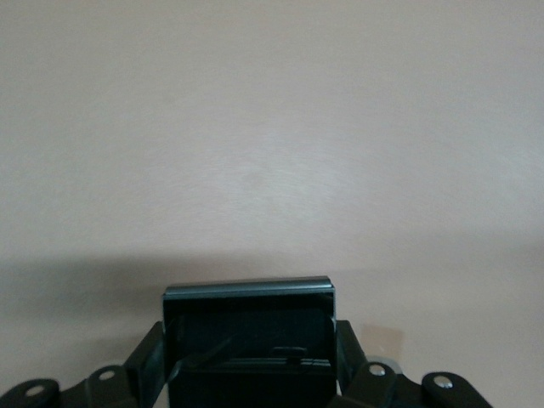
### Need the farther of the spot at (248, 336) and the point at (424, 128) from the camera. Answer in JSON.
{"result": "point at (424, 128)"}

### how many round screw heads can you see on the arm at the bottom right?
two

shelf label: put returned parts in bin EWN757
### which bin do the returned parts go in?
bin EWN757

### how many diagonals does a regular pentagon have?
a regular pentagon has five diagonals.

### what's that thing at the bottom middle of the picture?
a shiny black rectangular panel

### which of the point at (170, 315) and the point at (167, 114) does the camera see from farther away
Answer in JSON.
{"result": "point at (167, 114)"}

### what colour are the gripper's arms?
they're black.

